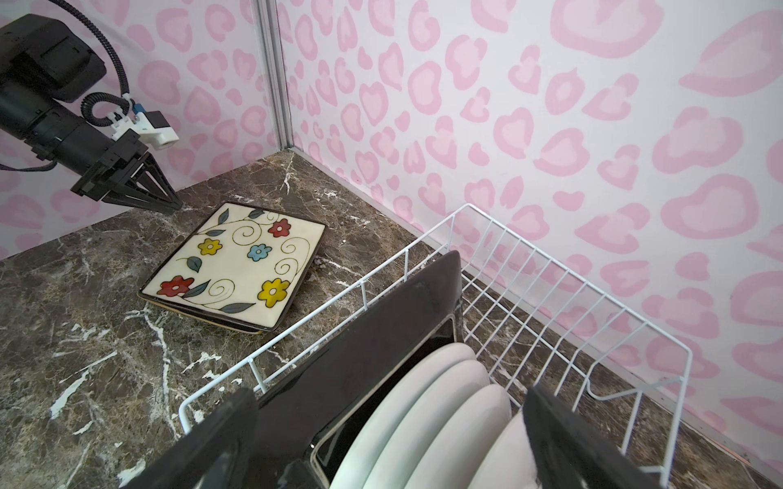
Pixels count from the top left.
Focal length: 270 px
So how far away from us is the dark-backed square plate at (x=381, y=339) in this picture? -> It's 19.1 centimetres away.
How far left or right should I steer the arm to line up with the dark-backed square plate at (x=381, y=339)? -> 0.6 centimetres left to line up with the dark-backed square plate at (x=381, y=339).
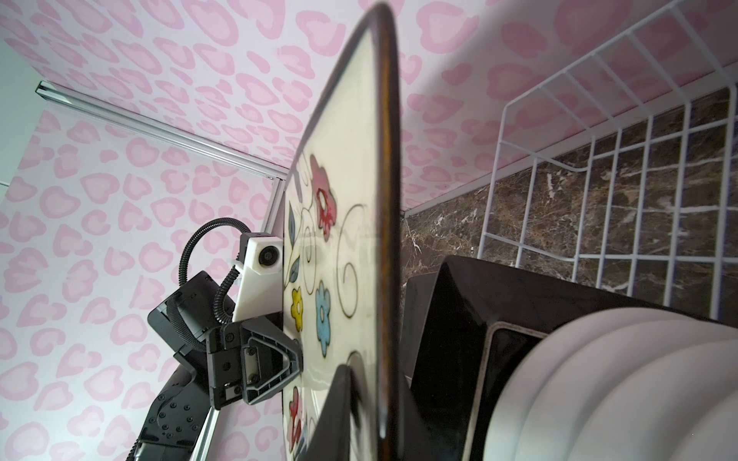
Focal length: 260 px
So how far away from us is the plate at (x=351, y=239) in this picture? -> It's 8.8 centimetres away.
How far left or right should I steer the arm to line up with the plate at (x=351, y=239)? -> 0.6 centimetres left to line up with the plate at (x=351, y=239).
